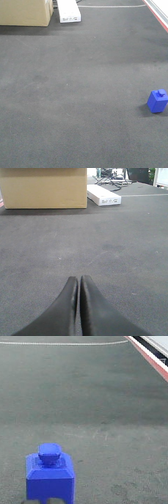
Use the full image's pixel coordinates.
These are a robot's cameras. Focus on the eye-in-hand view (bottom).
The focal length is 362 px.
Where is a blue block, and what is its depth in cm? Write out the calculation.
Location: (50, 480)
Edge pixels: (26, 477), (75, 477)
Apparent size = 75 − 26 = 49 px
Physical size ≈ 4.6 cm
Depth = focal length × physical size / apparent size = 362 × 4.6 / 49 = 34.0 cm
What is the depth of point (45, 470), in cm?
33.8
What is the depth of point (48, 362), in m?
1.039
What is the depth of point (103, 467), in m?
0.492
